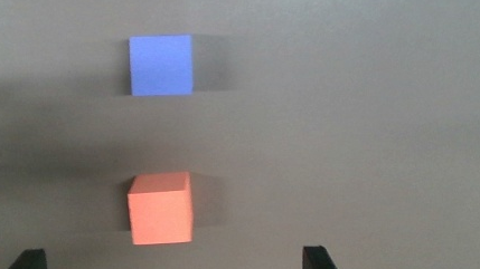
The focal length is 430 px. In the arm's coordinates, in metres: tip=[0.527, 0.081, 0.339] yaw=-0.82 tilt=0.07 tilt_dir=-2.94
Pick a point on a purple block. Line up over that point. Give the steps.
Purple block: pixel (160, 65)
Where the gripper would land: (202, 99)
Error right in the image ~ -0.038 m
Error up in the image ~ 0.045 m
Image right, in the arm's axes = (cos(yaw), sin(yaw)) = (cos(-0.82), sin(-0.82)) = (0.682, -0.731)
Image up, in the arm's axes = (-sin(yaw), cos(yaw)) = (0.731, 0.682)
Move = error right * image right + error up * image up = -0.038 * (0.682, -0.731) + 0.045 * (0.731, 0.682) = (0.007, 0.058) m
New position = tip + move = (0.527, 0.081) + (0.007, 0.058) = (0.534, 0.139) m
Length of the move = sqrt(0.007**2 + 0.058**2) = 0.058 m
Already lined up (within 0.02 m)? 0.058 >= 0.02, so no
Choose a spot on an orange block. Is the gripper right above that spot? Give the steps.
Orange block: pixel (160, 208)
Where the gripper would land: (202, 99)
Error right in the image ~ -0.044 m
Error up in the image ~ -0.110 m
Image right, in the arm's axes = (cos(yaw), sin(yaw)) = (cos(-0.82), sin(-0.82)) = (0.682, -0.731)
Image up, in the arm's axes = (-sin(yaw), cos(yaw)) = (0.731, 0.682)
Move = error right * image right + error up * image up = -0.044 * (0.682, -0.731) + (-0.110) * (0.731, 0.682) = (-0.110, -0.043) m
New position = tip + move = (0.527, 0.081) + (-0.110, -0.043) = (0.417, 0.038) m
Length of the move = sqrt((-0.110)**2 + (-0.043)**2) = 0.118 m
Lined up (within 0.02 m)? 0.118 >= 0.02, so no
